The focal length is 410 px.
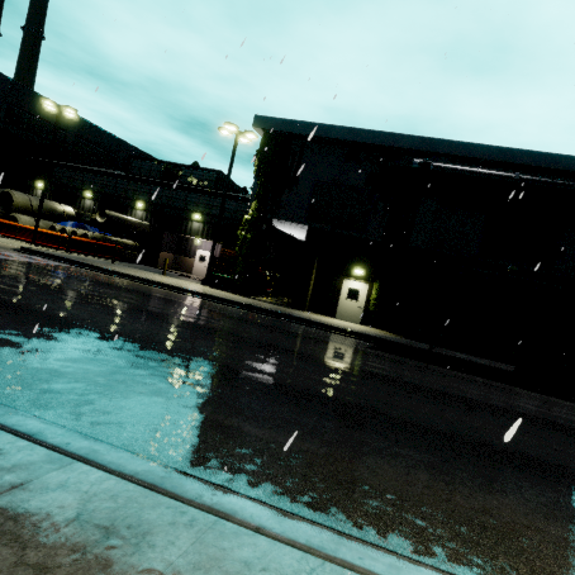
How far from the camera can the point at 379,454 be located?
205 inches

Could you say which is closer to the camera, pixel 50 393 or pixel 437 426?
pixel 50 393

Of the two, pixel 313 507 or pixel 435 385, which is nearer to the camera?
pixel 313 507

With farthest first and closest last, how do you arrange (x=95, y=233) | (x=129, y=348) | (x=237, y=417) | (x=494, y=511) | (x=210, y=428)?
(x=95, y=233) > (x=129, y=348) > (x=237, y=417) > (x=210, y=428) > (x=494, y=511)

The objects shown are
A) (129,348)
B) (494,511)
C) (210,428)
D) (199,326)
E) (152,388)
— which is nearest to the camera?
(494,511)

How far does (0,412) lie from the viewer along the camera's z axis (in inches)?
152

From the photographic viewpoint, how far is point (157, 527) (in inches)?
105

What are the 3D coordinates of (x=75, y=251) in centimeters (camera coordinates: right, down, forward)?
(-1535, -255, 3191)

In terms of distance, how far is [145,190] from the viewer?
39930 millimetres

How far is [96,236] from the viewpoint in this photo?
114ft

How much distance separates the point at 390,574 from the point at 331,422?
11.9 ft

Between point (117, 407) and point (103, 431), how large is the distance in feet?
2.39

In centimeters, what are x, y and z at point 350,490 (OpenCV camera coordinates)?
(67, 213, 410)

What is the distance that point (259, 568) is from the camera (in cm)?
243

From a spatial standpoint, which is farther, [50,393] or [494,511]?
[50,393]

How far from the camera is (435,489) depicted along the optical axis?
446cm

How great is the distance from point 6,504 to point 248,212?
76.6 feet

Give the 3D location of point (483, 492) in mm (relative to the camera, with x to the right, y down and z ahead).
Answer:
(2404, 2512, 4620)

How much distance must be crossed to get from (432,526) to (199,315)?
11888 millimetres

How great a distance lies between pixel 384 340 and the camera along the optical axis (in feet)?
58.2

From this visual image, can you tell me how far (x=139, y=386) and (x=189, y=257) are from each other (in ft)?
114

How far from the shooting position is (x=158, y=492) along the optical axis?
3.05m

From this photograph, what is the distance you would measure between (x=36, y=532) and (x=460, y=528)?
3.51 metres
